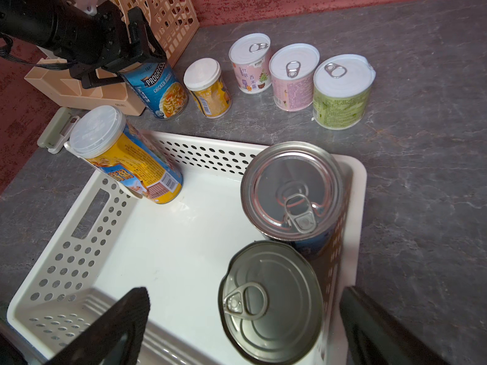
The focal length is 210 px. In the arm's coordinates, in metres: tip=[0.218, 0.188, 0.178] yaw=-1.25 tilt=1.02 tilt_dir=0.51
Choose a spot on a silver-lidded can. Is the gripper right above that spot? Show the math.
Silver-lidded can: pixel (270, 303)
Going straight down, the gripper lands at: (267, 304)
Gap right in the image ≈ 0.002 m
Gap up in the image ≈ 0.000 m
Image right, in the arm's axes = (cos(yaw), sin(yaw)) = (cos(-1.25), sin(-1.25)) = (0.315, -0.949)
Image up, in the arm's axes = (-sin(yaw), cos(yaw)) = (0.949, 0.315)
Move = gap right × image right + gap up × image up = 0.002 × (0.315, -0.949) + 0.000 × (0.949, 0.315) = (0.001, -0.002) m
Goal = tip + move = (0.218, 0.188) + (0.001, -0.002) = (0.219, 0.186) m
Distance to move = √(0.001² + (-0.002)²) = 0.002 m
Lined up (within 0.02 m)? 0.002 < 0.02, so yes
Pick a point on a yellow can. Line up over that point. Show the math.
Yellow can: pixel (202, 79)
Going straight down, the gripper lands at: (267, 304)
Gap right in the image ≈ -0.096 m
Gap up in the image ≈ 0.304 m
Image right, in the arm's axes = (cos(yaw), sin(yaw)) = (cos(-1.25), sin(-1.25)) = (0.315, -0.949)
Image up, in the arm's axes = (-sin(yaw), cos(yaw)) = (0.949, 0.315)
Move = gap right × image right + gap up × image up = -0.096 × (0.315, -0.949) + 0.304 × (0.949, 0.315) = (0.258, 0.187) m
Goal = tip + move = (0.218, 0.188) + (0.258, 0.187) = (0.476, 0.375) m
Distance to move = √(0.258² + 0.187²) = 0.319 m
Lined up to begin with (within 0.02 m)? 0.319 ≥ 0.02, so no
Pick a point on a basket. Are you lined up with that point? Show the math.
Basket: pixel (124, 242)
Going straight down, the gripper lands at: (267, 304)
Gap right in the image ≈ -0.243 m
Gap up in the image ≈ 0.081 m
Image right, in the arm's axes = (cos(yaw), sin(yaw)) = (cos(-1.25), sin(-1.25)) = (0.315, -0.949)
Image up, in the arm's axes = (-sin(yaw), cos(yaw)) = (0.949, 0.315)
Move = gap right × image right + gap up × image up = -0.243 × (0.315, -0.949) + 0.081 × (0.949, 0.315) = (0.000, 0.256) m
Goal = tip + move = (0.218, 0.188) + (0.000, 0.256) = (0.218, 0.444) m
Distance to move = √(0.000² + 0.256²) = 0.256 m
Lined up (within 0.02 m)? 0.256 ≥ 0.02, so no
